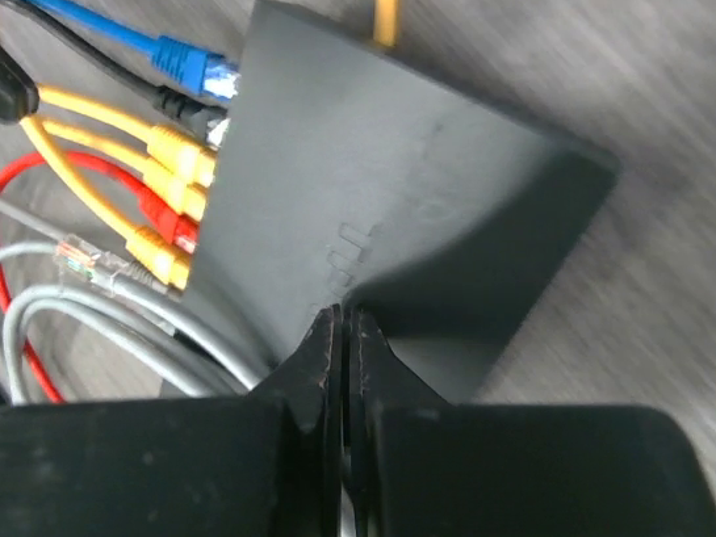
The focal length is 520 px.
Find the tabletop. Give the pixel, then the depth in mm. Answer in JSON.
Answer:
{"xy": [673, 51], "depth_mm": 119}

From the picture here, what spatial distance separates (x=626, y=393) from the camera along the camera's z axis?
14.9cm

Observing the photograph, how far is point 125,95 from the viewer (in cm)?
21.3

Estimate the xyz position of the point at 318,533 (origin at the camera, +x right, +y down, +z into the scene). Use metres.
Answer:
(-0.005, 0.035, 0.069)

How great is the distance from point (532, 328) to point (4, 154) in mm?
281

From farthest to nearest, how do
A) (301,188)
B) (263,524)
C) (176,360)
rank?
1. (176,360)
2. (301,188)
3. (263,524)

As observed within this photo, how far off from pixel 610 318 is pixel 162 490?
0.140 m

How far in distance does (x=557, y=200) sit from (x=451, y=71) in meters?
0.054

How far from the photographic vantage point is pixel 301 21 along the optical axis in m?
0.129

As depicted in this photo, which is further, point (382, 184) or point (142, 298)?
point (142, 298)

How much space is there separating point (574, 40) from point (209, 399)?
0.431 ft

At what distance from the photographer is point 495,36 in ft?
0.449

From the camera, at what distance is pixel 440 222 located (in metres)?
0.130

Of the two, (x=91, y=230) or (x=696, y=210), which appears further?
(x=91, y=230)

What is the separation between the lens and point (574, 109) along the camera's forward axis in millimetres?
133

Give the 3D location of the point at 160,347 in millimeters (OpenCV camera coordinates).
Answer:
(-70, 28, 183)

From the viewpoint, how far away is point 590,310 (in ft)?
0.480

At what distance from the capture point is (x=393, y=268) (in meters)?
0.141
